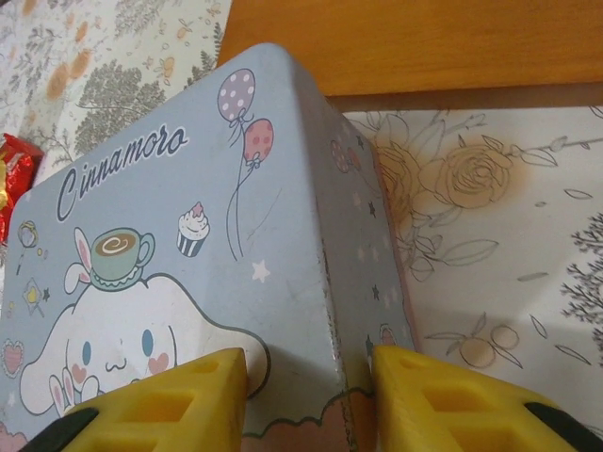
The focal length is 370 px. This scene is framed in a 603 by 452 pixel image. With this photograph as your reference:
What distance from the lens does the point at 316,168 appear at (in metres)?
0.100

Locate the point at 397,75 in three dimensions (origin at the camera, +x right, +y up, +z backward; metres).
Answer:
(0.038, 0.062, -0.151)

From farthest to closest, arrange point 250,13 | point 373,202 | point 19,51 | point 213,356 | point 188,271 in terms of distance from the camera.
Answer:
point 19,51 > point 250,13 > point 373,202 > point 188,271 > point 213,356

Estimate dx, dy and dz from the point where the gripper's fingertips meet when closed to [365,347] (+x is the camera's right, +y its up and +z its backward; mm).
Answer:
(15, 4, -3)

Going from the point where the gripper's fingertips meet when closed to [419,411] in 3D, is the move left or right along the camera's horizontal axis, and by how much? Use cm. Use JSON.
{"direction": "right", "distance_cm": 1.8}

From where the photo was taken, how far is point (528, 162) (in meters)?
0.136

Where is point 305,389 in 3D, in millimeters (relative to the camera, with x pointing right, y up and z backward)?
(0, -38, -85)

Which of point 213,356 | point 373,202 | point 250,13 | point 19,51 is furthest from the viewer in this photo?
point 19,51

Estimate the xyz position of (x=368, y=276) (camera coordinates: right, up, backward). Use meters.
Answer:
(0.020, -0.016, -0.113)

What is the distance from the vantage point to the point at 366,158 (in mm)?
148

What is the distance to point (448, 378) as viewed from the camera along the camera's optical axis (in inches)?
2.84

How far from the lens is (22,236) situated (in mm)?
177

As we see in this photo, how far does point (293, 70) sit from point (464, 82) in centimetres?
7.0

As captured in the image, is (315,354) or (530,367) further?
(530,367)

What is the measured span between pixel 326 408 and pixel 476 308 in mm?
81

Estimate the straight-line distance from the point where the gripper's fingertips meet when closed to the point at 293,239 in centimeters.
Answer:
3.2

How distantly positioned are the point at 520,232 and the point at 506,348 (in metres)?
0.042

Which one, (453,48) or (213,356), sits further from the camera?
(453,48)

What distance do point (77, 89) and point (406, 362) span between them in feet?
1.260

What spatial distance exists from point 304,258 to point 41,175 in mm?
363

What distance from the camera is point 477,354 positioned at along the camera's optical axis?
133 millimetres

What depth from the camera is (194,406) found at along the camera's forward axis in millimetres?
65

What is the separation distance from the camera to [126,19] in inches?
12.43

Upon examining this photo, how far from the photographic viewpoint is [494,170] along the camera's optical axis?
141 mm

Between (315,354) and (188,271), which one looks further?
(188,271)

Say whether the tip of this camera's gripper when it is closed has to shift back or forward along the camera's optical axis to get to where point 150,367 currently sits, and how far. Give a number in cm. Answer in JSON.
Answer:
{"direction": "forward", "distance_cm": 2.2}

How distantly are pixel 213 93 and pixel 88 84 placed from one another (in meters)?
0.283
